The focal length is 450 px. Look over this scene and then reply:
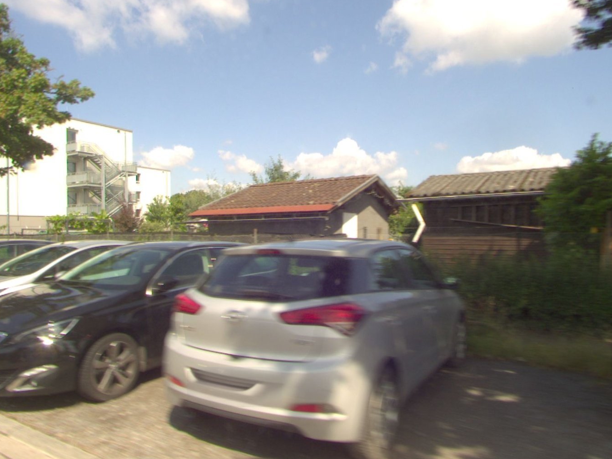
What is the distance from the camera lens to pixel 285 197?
45.8 feet

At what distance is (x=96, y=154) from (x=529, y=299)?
147ft

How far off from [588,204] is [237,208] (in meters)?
9.15

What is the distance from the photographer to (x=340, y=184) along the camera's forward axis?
46.3ft

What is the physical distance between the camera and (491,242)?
33.6 feet

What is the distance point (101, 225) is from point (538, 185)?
1991cm

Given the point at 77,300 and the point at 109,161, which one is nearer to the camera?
the point at 77,300

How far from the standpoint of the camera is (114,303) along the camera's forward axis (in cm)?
429

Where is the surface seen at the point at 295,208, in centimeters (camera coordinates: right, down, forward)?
(-29, -54, 1229)

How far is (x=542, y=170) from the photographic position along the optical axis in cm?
1124

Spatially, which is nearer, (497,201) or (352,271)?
(352,271)

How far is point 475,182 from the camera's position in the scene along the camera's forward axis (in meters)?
11.1

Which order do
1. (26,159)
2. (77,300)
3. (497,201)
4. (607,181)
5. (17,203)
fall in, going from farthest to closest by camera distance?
(17,203), (26,159), (497,201), (607,181), (77,300)

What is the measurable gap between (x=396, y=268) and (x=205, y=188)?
17.6m

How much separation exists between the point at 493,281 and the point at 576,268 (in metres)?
1.50

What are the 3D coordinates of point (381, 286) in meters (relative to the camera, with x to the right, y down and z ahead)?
(0.64, 0.46, 3.73)

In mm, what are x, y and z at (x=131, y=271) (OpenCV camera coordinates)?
(-2385, 547, 6101)

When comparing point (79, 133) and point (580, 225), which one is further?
point (79, 133)

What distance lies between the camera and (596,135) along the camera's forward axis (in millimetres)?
8081

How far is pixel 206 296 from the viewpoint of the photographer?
10.9 feet

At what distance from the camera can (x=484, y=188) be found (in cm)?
1023

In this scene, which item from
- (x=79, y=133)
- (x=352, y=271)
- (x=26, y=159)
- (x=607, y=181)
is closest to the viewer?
(x=352, y=271)

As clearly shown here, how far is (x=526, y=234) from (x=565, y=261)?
0.81 m
